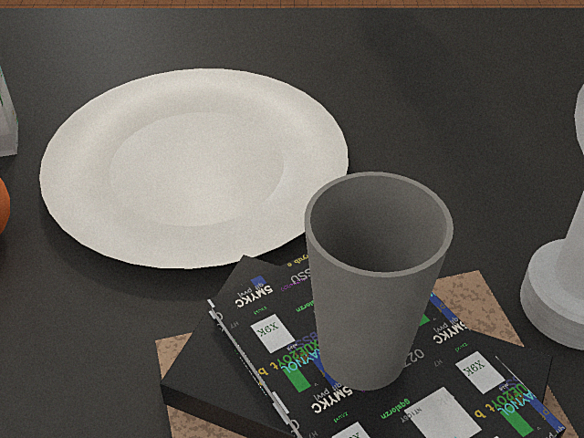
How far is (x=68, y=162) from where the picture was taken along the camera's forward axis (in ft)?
2.096

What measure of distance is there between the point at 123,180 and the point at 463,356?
33.7 cm

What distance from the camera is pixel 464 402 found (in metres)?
0.414

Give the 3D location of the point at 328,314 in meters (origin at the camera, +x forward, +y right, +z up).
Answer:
(0.377, 0.018, -0.049)

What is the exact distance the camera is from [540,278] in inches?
20.37

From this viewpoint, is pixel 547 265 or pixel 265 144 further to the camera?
pixel 265 144

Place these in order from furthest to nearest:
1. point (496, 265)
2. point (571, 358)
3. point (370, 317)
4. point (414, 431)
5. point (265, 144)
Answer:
point (265, 144), point (496, 265), point (571, 358), point (414, 431), point (370, 317)

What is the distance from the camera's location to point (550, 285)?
51.3cm

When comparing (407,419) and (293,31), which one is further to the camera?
(293,31)

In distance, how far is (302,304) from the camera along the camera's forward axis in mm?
464

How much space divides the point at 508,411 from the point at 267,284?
0.539 feet

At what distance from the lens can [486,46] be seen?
2.610 feet

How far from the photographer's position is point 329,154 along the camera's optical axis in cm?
64.5

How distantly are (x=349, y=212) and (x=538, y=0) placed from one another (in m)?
2.117

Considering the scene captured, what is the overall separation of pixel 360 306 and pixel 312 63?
46.5cm

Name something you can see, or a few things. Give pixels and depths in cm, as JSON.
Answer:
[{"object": "cup", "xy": [370, 302], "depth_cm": 35.0}, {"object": "book", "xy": [412, 405], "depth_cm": 41.3}, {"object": "plate", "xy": [191, 167], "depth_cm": 64.8}]

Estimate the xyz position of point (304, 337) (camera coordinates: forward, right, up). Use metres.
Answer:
(0.446, 0.007, -0.071)

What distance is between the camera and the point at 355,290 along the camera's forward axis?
34.6 cm
